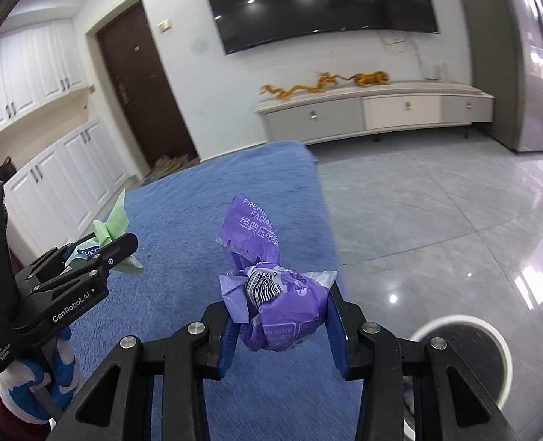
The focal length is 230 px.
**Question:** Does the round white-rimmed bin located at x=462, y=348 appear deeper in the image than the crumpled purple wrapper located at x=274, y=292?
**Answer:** Yes.

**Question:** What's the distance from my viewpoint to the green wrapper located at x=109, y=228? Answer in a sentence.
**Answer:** That's 17.9 centimetres.

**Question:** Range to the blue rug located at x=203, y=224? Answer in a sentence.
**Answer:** It's about 36.0 centimetres away.

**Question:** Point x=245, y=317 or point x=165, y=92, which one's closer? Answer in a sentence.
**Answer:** Point x=245, y=317 is the nearer one.

